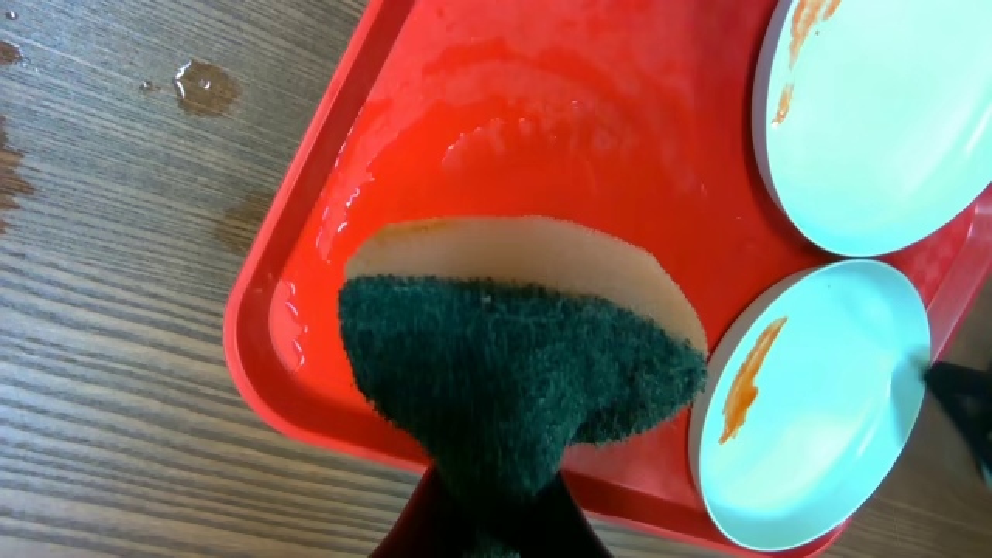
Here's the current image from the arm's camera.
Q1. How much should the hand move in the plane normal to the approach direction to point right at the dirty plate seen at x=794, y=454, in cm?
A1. right by 19.5; down by 17.4

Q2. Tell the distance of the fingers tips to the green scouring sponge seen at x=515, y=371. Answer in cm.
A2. 3.4

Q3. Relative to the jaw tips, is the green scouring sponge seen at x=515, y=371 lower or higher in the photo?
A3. higher

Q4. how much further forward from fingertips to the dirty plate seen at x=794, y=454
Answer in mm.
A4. 173

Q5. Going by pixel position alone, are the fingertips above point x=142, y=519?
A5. yes

